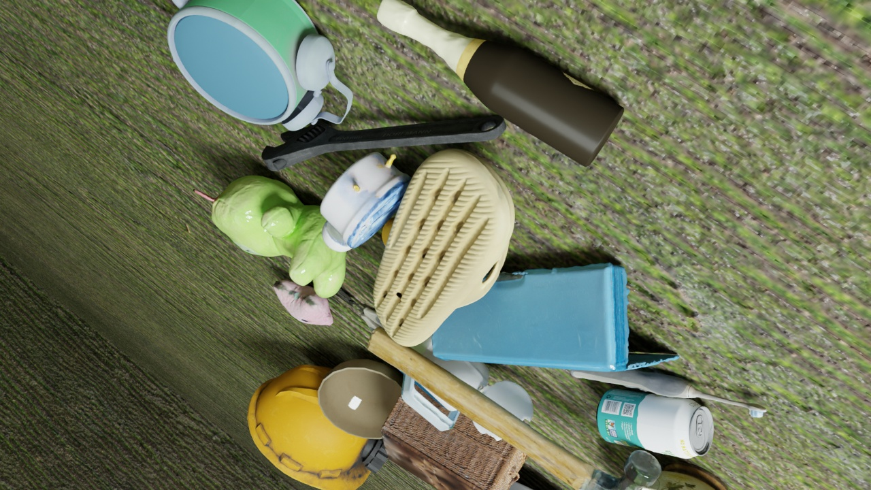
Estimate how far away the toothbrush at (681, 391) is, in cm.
59.2
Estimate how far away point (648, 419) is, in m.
0.585
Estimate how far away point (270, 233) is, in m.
0.697
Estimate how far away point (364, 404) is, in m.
0.979
